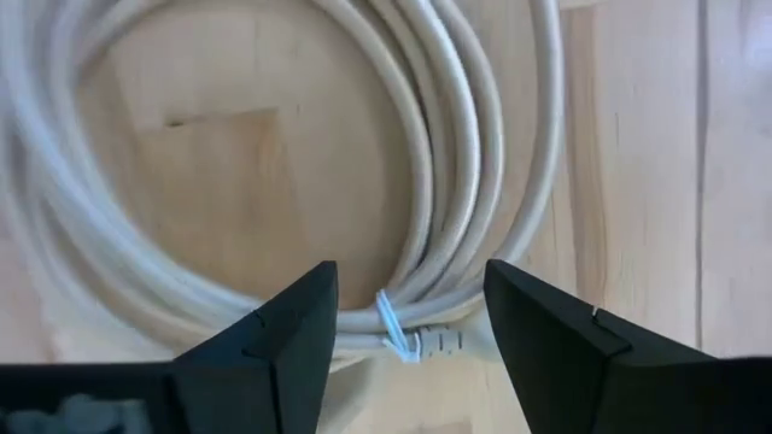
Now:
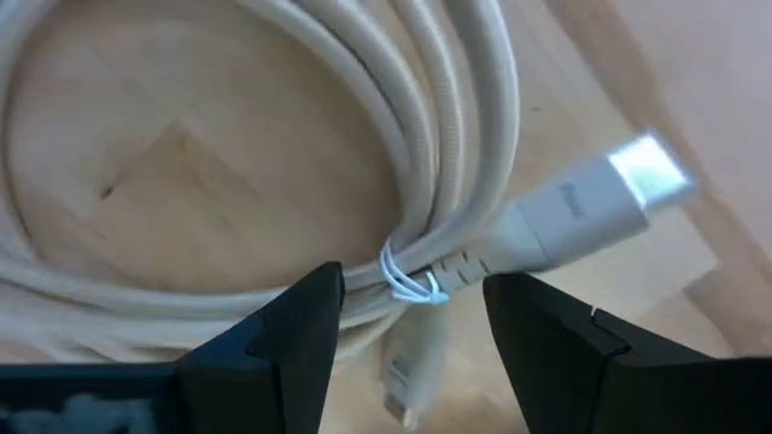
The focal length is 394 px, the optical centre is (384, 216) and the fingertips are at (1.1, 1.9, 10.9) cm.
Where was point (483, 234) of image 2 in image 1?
[465, 320]
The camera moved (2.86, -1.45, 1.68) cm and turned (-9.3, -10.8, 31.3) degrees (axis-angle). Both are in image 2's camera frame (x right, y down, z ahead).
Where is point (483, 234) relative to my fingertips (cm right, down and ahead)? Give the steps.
In image 1: (465, 320)
Lens distortion: small
Corrected for the turn = (465, 320) rotated by (9.3, 10.8, -31.3) degrees = (569, 182)
Disparity in x = 569 - 483 = 86 px
Pixels from centre = 569 - 384 = 185 px
Depth = (focal length * move right - pixels from centre * move ahead) / disparity = (394 * 2.86 - 185 * 1.68) / 86 = (1126.84 - 310.8) / 86 = 816.04 / 86 = 9.5 cm
Right of the camera = (x - centre x) * depth / focal length = (483 - 384) * 9.5 / 394 = 2.4 cm
Down from the camera = (y - centre y) * depth / focal length = (234 - 216) * 9.5 / 394 = 0.4 cm
From the fingertips = (right, down, depth) - fingertips = (2.4, 0.4, 9.5) - (1.1, 1.9, 10.9) = (1.3, -1.5, -1.4) cm
Would closing now pinch that exact spot? no
